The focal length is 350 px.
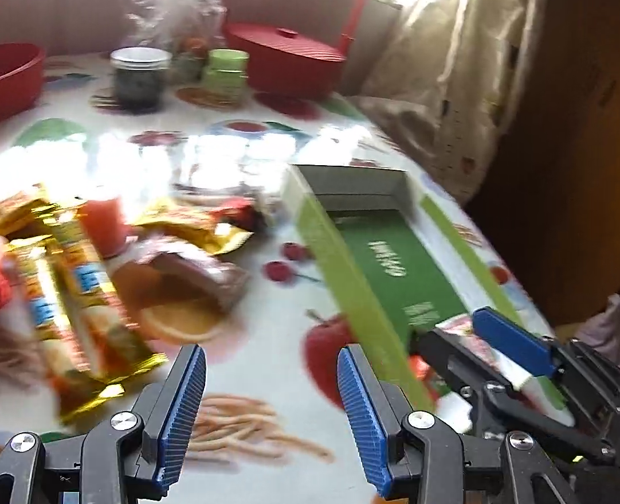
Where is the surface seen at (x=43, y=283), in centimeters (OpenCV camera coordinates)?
(-15.0, 1.7, 15.8)

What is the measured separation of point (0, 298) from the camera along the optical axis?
0.146 metres

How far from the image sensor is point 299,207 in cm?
28.6

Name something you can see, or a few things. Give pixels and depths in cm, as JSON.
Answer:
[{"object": "red lidded pot", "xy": [288, 56], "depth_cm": 46.6}, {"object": "dark jar", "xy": [139, 79], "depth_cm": 34.4}, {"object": "green jar", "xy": [222, 73], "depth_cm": 41.0}, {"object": "brown packet", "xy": [191, 268], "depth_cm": 21.2}]

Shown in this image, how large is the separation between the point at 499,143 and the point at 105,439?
39.94 inches

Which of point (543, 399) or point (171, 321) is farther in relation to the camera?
point (543, 399)

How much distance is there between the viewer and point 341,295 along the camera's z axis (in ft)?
0.821

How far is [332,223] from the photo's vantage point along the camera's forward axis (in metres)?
0.317

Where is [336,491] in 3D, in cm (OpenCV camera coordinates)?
(1.9, 13.2, 16.3)

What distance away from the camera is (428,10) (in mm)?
689

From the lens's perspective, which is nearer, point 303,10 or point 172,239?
point 172,239

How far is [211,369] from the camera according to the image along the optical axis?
19.0 cm

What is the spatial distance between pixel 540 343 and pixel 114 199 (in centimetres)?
26.5

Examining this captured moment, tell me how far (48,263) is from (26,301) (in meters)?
0.028

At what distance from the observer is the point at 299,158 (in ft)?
1.258

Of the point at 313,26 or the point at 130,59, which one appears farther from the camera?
the point at 313,26

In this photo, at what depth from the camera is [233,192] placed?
0.998ft

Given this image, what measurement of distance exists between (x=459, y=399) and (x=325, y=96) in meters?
0.514
